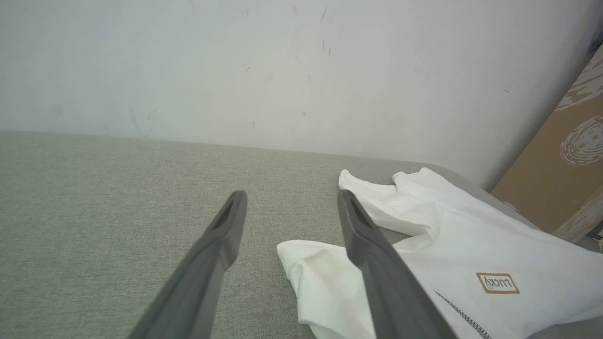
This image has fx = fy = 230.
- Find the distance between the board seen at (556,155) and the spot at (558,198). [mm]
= 146
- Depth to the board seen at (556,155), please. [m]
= 0.746
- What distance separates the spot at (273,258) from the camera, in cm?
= 22.2
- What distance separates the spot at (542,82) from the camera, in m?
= 0.766
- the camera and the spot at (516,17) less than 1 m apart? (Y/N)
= Y.
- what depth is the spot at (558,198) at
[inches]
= 29.1
